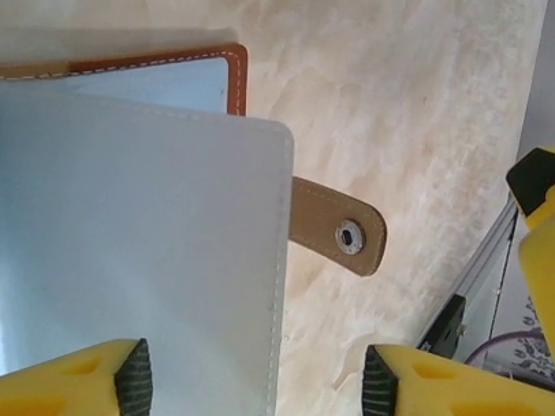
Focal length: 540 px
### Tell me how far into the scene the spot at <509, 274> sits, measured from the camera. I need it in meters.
0.710m.

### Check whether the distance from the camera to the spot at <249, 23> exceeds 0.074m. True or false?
True.

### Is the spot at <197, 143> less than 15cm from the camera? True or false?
True.

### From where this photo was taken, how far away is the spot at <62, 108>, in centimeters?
9.0cm.

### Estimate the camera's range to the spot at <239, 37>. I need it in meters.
0.152m.

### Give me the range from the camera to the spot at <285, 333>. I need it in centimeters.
23.3cm.

